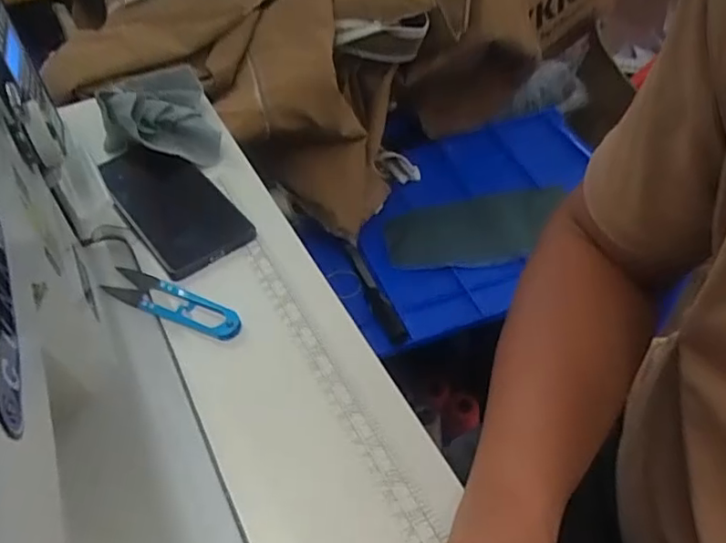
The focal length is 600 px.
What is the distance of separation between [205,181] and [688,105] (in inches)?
14.62

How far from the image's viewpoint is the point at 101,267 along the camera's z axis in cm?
47.5

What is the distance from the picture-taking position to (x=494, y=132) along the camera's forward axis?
98.6cm

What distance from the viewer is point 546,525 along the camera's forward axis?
280mm

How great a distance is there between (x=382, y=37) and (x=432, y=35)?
64 millimetres

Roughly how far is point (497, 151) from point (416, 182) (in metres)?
0.188

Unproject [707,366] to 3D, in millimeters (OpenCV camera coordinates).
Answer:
(187, 52, 327)

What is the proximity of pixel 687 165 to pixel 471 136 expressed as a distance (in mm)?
678

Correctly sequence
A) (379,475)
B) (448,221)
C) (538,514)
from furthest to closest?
(448,221) > (379,475) > (538,514)

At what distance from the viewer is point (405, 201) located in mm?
892

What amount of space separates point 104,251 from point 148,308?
0.088m

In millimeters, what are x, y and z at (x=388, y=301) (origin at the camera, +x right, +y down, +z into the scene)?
(33, 38, 770)

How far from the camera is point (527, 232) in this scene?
899 mm

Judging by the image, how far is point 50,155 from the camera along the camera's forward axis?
0.368 meters

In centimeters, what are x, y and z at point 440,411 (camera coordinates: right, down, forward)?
(13.7, 25.0, 107.3)

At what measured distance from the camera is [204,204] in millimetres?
501

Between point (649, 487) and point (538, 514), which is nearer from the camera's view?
point (538, 514)

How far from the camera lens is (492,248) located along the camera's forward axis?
0.905 metres

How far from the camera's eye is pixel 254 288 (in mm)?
457

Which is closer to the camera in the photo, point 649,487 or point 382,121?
point 649,487

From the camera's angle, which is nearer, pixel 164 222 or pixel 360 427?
pixel 360 427

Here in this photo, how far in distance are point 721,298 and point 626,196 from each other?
77mm

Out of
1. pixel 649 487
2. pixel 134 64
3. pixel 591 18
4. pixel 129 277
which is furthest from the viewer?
pixel 591 18
